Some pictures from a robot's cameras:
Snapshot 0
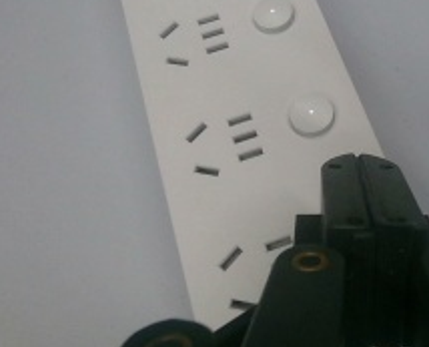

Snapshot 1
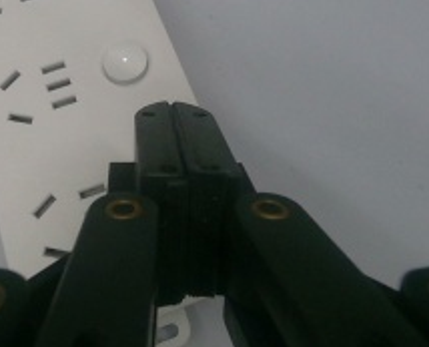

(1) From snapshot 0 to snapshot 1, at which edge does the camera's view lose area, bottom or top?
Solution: top
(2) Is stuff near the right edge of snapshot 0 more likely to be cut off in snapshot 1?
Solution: no
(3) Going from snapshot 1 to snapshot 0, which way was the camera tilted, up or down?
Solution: up
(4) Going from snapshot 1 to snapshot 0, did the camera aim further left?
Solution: yes
